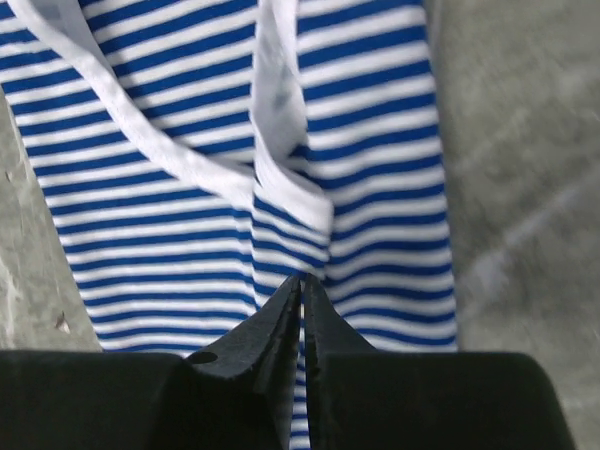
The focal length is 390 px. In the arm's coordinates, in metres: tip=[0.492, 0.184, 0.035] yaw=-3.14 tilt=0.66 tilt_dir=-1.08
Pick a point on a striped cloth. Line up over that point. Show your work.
Striped cloth: at (222, 147)
Where the gripper would land: (301, 286)
Gap right in the picture ~ -0.039 m
Gap up in the picture ~ 0.050 m
Picture right, in the arm's axes = (cos(yaw), sin(yaw)) = (cos(-3.14), sin(-3.14)) = (-1.000, -0.002)
Picture up, in the arm's axes = (-sin(yaw), cos(yaw)) = (0.002, -1.000)
Move = gap right * picture right + gap up * picture up = -0.039 * (-1.000, -0.002) + 0.050 * (0.002, -1.000) = (0.039, -0.050) m
Target = tip + move = (0.492, 0.184) + (0.039, -0.050) = (0.531, 0.134) m
Distance to move = sqrt(0.039**2 + (-0.050)**2) = 0.063 m
Lined up to begin with (within 0.02 m)? 0.063 >= 0.02, so no
